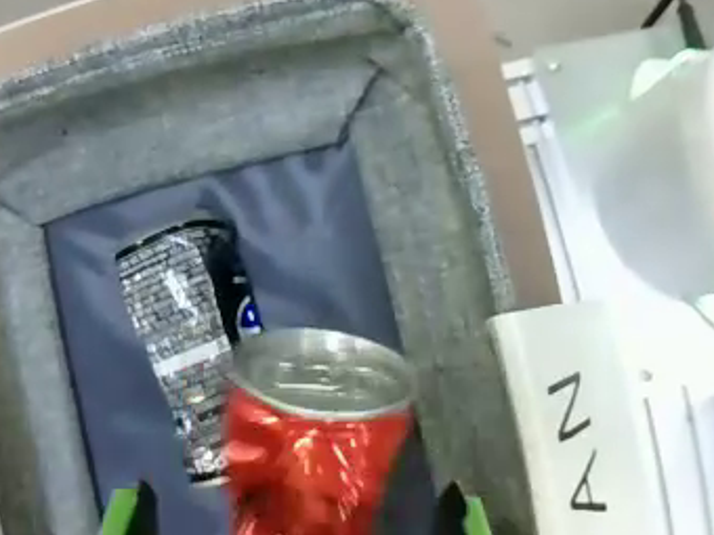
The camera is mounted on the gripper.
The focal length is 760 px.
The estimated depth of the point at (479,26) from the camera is 36.9cm.
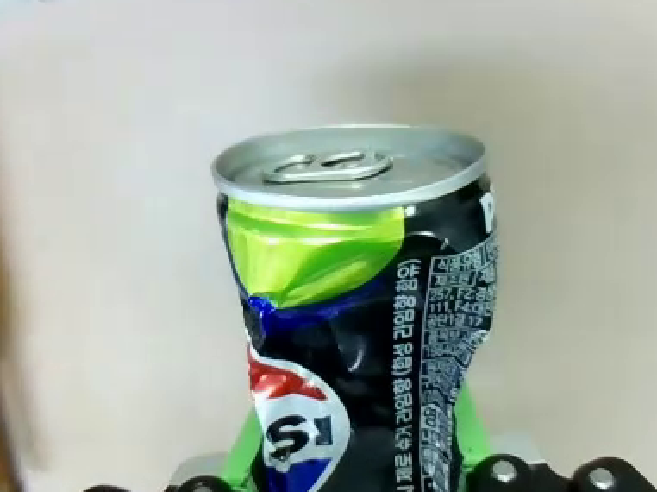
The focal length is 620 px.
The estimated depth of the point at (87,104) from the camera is 22.6cm.
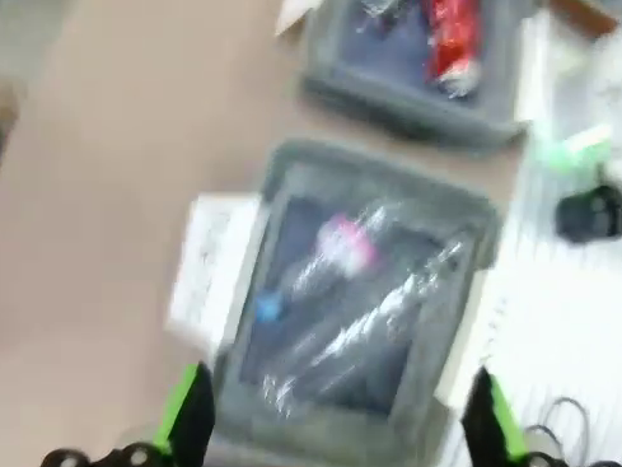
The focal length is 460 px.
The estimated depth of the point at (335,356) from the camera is 45.8cm.
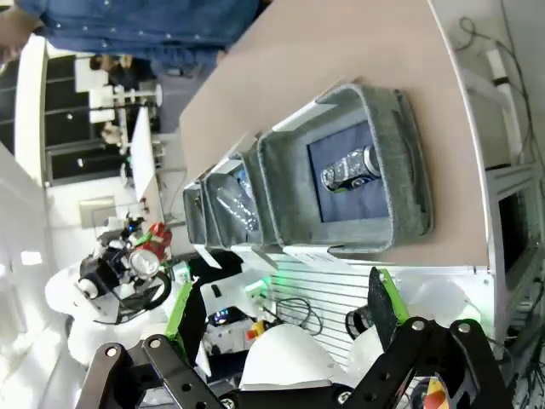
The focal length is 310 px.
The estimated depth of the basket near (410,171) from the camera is 37.7cm.
